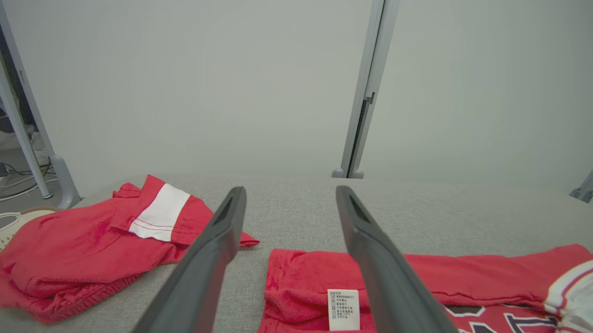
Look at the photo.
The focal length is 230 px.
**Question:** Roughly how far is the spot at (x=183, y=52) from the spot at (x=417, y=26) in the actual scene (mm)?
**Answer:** 652 mm

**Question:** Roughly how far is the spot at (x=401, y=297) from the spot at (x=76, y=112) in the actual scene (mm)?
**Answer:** 946 mm

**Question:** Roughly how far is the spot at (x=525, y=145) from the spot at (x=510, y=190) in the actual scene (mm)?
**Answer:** 479 mm

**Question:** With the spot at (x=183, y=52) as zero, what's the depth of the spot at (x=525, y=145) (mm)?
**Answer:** 191 mm

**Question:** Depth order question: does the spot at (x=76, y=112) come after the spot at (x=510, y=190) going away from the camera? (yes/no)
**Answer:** yes

